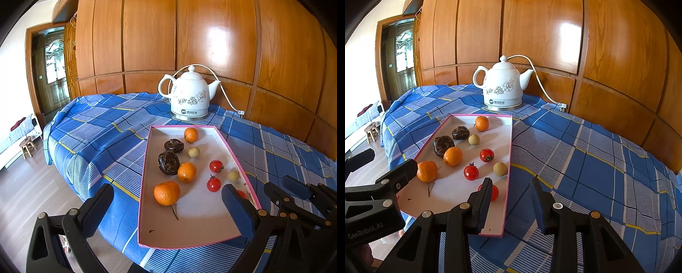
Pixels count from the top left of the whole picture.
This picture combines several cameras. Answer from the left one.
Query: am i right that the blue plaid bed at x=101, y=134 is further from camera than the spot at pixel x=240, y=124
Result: No.
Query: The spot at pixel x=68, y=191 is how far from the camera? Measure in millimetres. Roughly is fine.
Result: Looking through the camera, the spot at pixel x=68, y=191 is about 788 mm away.
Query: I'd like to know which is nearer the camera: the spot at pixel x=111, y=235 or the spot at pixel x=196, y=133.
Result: Of the two, the spot at pixel x=111, y=235 and the spot at pixel x=196, y=133, the one nearest the camera is the spot at pixel x=111, y=235.
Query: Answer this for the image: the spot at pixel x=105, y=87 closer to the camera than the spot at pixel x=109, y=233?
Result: No.
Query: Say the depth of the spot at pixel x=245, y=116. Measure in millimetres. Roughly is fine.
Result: The z-distance from the camera to the spot at pixel x=245, y=116 is 526 mm.
